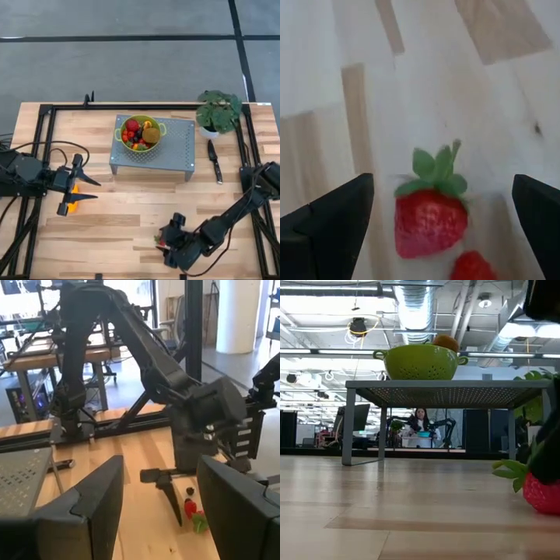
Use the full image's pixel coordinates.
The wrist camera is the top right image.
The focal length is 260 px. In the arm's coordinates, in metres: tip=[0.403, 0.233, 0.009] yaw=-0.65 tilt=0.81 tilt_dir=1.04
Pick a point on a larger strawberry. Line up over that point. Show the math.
Larger strawberry: at (432, 220)
Going straight down, the gripper lands at: (446, 184)
Offset right in the picture ≈ -0.006 m
Offset up in the picture ≈ -0.016 m
Picture right, in the arm's axes = (cos(yaw), sin(yaw)) = (cos(-0.65), sin(-0.65)) = (0.796, -0.605)
Picture up, in the arm's axes = (-sin(yaw), cos(yaw)) = (0.605, 0.796)
Move = offset right × picture right + offset up × picture up = -0.006 × (0.796, -0.605) + (-0.016) × (0.605, 0.796) = (-0.014, -0.009) m
New position = tip + move = (0.403, 0.233) + (-0.014, -0.009) = (0.389, 0.224) m
Length of the move = √((-0.014)² + (-0.009)²) = 0.017 m
Lined up already (within 0.02 m)? 0.017 < 0.02, so yes
